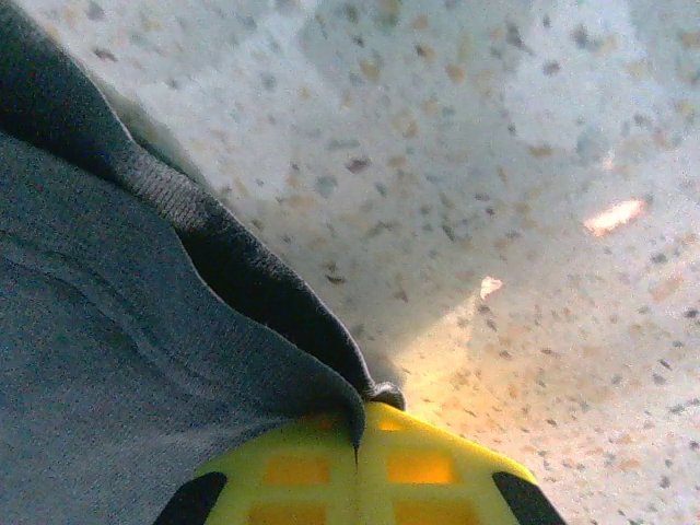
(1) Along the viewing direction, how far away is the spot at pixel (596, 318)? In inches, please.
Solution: 3.1 in.
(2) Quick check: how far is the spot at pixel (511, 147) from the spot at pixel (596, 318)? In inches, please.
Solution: 1.5 in.
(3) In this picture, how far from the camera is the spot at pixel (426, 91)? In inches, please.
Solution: 2.4 in.
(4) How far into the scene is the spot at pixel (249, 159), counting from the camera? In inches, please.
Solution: 2.8 in.
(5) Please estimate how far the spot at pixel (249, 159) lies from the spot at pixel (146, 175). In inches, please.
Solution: 0.7 in.
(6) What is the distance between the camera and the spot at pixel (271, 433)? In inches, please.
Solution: 3.0 in.
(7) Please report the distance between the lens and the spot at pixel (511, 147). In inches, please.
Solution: 2.5 in.
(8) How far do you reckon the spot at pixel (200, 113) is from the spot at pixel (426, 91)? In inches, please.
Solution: 1.4 in.
